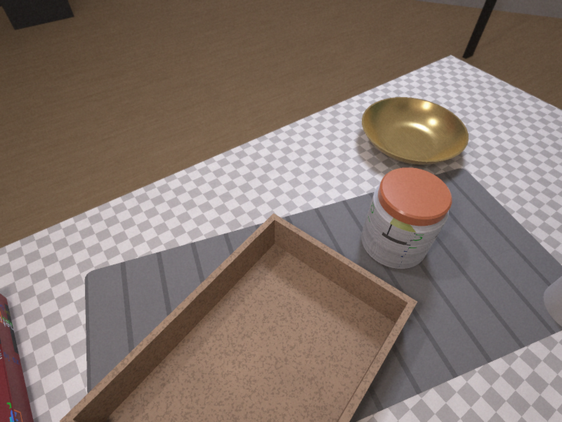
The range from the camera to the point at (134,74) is 2329 mm.
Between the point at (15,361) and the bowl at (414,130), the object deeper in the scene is the bowl at (414,130).
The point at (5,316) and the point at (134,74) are 2290 mm apart.
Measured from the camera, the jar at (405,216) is 365 mm away.
